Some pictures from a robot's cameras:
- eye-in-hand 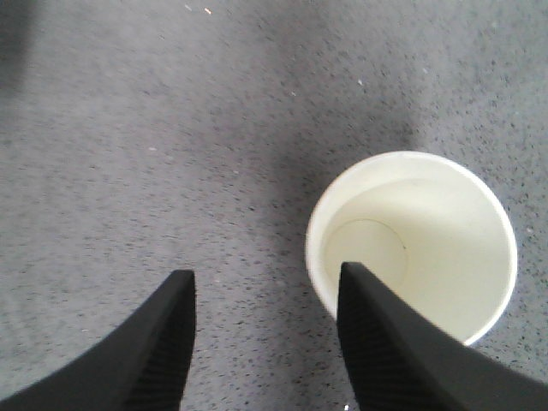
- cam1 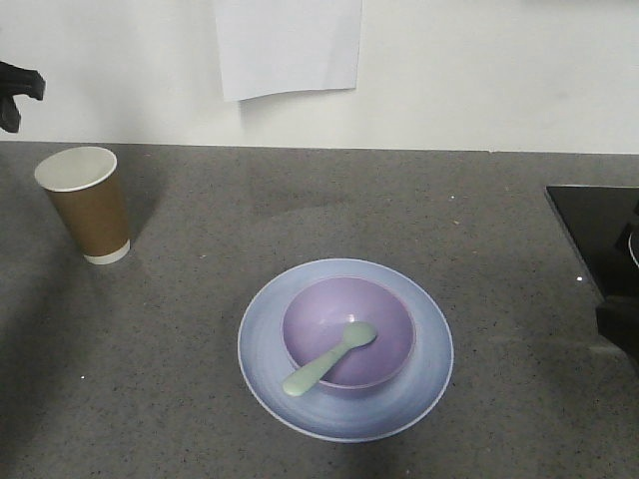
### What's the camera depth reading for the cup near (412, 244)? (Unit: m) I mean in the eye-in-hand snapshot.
That's 0.273 m.

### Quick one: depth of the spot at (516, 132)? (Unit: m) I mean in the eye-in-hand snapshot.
Its depth is about 0.315 m.

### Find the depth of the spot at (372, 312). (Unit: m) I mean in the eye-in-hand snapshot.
Close to 0.091 m.

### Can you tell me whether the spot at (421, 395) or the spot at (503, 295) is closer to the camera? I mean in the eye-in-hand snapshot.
the spot at (421, 395)

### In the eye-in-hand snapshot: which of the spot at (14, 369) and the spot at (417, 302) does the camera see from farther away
It's the spot at (14, 369).

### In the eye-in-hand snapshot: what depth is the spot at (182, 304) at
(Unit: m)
Its depth is about 0.100 m.

